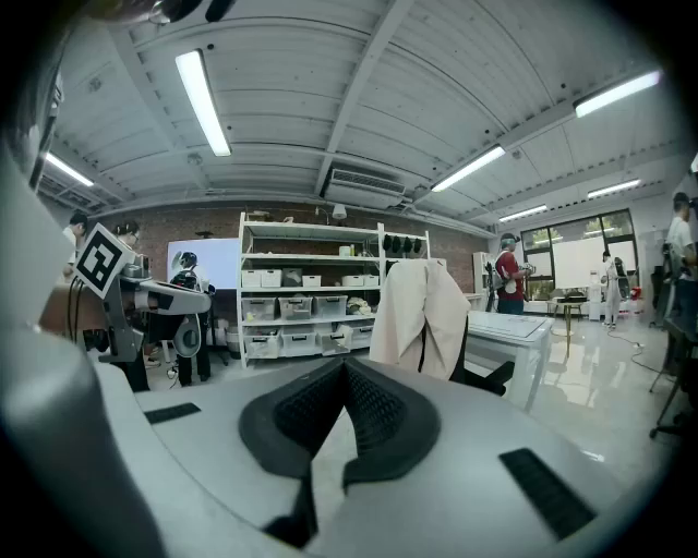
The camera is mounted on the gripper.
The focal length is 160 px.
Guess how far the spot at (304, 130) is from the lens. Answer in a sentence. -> The range from the camera to the spot at (304, 130) is 1.62 m.
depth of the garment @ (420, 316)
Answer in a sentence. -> The garment @ (420, 316) has a depth from the camera of 0.56 m.
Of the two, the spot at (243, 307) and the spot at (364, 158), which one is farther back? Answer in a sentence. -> Of the two, the spot at (243, 307) and the spot at (364, 158), the farther is the spot at (364, 158).
